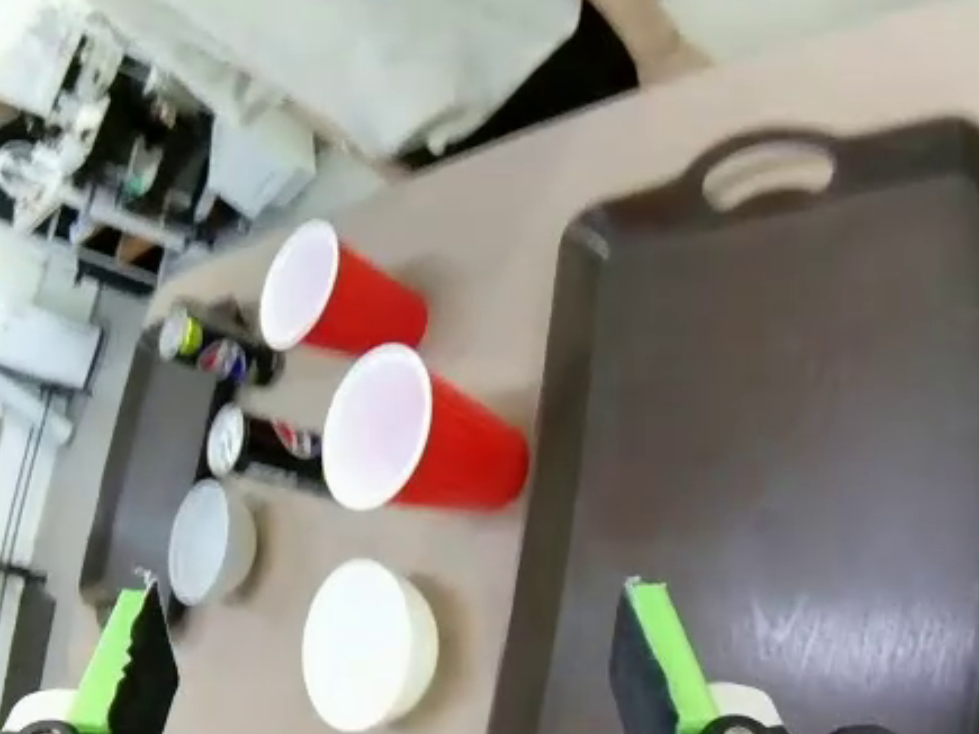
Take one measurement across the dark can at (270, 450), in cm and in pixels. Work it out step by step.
Physical size ≈ 4.5 cm
Endpoints: (265, 480), (275, 422)
Size in the image = √((275 - 265)² + (480 - 422)²) = 59 px
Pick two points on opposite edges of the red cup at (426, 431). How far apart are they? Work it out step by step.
Physical size ≈ 8.2 cm
Endpoints: (426, 368), (426, 505)
Size in the image = 505 - 368 = 137 px
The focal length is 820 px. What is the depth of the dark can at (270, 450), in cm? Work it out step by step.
Depth = focal length · physical size / size in the image = 820 · 4.5 / 59 = 62.5 cm
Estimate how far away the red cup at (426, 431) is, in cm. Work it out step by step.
Depth = focal length · physical size / size in the image = 820 · 8.2 / 137 = 49.1 cm
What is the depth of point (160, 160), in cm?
333.6
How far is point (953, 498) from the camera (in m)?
0.303
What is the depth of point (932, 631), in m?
0.291
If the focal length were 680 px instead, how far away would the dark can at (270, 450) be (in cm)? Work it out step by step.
Depth = focal length · physical size / size in the image = 680 · 4.5 / 59 = 51.9 cm
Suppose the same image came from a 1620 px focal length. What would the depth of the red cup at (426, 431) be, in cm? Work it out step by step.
Depth = focal length · physical size / size in the image = 1620 · 8.2 / 137 = 97.0 cm
